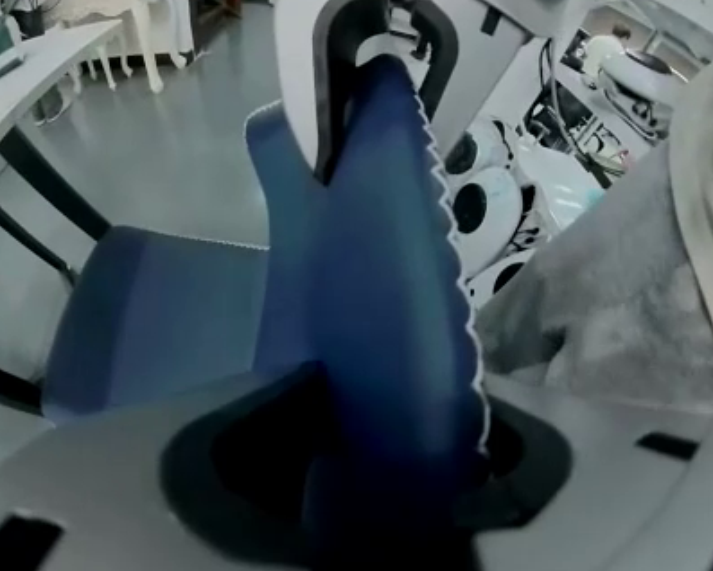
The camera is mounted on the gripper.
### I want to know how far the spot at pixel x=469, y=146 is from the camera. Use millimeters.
919

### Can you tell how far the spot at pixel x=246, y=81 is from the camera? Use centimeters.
142

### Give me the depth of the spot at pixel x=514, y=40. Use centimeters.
7

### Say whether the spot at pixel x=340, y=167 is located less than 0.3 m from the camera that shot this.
Yes

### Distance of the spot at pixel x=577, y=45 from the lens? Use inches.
32

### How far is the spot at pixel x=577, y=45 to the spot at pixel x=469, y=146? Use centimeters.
100

